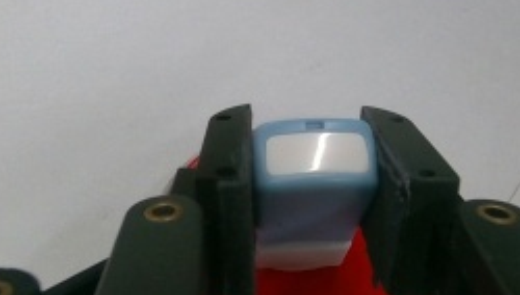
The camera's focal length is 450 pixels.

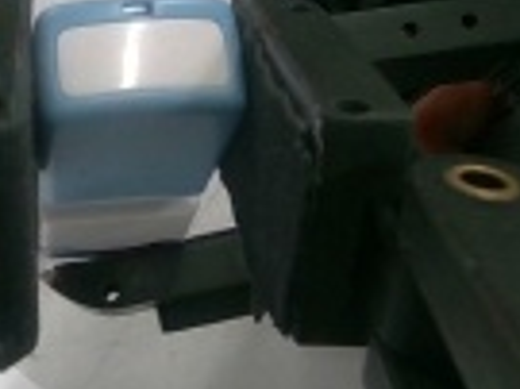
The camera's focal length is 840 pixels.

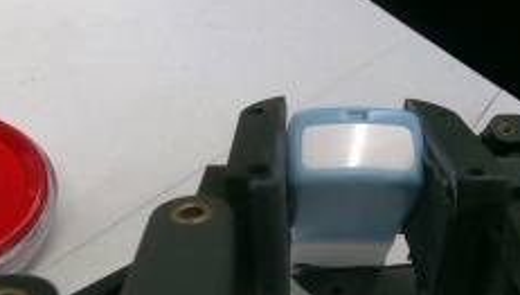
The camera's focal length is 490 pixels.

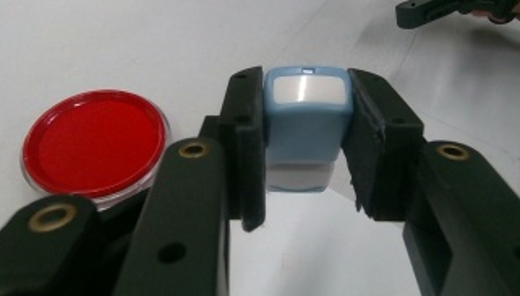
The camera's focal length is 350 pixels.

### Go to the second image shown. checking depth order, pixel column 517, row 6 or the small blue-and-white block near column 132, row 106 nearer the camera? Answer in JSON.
{"estimate": "small blue-and-white block near column 132, row 106"}

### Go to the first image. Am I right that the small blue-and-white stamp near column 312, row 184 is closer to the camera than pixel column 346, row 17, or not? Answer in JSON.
{"estimate": true}

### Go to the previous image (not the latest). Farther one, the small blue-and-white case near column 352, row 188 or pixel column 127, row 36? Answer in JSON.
{"estimate": "pixel column 127, row 36"}

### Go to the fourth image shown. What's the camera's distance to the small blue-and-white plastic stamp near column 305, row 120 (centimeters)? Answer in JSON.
{"estimate_cm": 10.0}

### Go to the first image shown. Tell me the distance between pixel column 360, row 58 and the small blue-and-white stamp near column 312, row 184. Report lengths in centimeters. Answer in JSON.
{"estimate_cm": 10.6}

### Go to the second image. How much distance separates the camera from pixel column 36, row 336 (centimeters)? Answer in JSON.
{"estimate_cm": 9.0}

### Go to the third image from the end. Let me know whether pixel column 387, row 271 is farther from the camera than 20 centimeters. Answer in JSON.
{"estimate": false}

